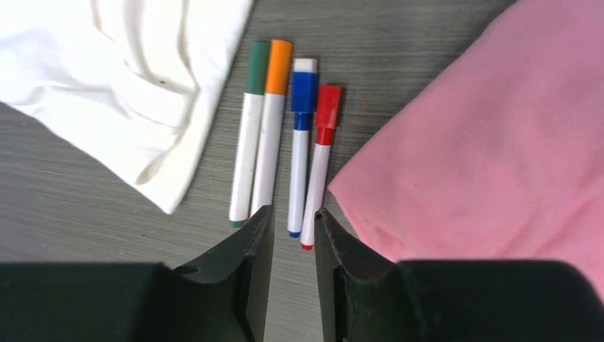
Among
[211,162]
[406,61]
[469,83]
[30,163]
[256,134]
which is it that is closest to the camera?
[469,83]

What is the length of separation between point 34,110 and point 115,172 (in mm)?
85

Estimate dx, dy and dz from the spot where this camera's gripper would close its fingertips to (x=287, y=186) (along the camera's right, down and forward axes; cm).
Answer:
(-0.4, -1.1, 5.3)

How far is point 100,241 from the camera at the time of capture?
278 millimetres

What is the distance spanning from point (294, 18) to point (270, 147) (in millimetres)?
75

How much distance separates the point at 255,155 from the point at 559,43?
0.154 metres

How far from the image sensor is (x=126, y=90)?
193 mm

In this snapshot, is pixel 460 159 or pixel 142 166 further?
pixel 142 166

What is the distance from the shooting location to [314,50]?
0.575 ft

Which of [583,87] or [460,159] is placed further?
[460,159]

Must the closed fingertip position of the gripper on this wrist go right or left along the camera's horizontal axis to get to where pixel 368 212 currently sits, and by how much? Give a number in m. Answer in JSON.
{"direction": "right", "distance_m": 0.042}

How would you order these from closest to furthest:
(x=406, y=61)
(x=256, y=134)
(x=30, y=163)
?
(x=406, y=61)
(x=256, y=134)
(x=30, y=163)

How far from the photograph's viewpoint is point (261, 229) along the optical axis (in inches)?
4.36

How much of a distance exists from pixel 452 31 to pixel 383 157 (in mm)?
70

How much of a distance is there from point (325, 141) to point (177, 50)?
104mm

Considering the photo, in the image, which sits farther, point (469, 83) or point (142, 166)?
point (142, 166)

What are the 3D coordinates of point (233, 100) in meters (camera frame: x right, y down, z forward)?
(-0.042, -0.048, 0.200)

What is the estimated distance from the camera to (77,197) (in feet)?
0.897

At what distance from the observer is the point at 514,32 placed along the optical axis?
4.92 inches

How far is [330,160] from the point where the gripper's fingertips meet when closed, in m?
0.052

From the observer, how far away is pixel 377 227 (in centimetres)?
16.9

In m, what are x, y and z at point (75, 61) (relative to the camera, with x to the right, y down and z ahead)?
(-0.148, -0.075, 0.202)

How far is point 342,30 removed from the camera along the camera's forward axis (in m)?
0.168

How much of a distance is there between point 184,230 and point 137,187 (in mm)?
47

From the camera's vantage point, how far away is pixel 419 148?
14.8 centimetres

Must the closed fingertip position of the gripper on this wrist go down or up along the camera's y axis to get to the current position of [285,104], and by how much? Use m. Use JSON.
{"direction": "up", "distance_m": 0.061}

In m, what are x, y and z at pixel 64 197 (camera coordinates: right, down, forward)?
(-0.214, 0.020, 0.279)
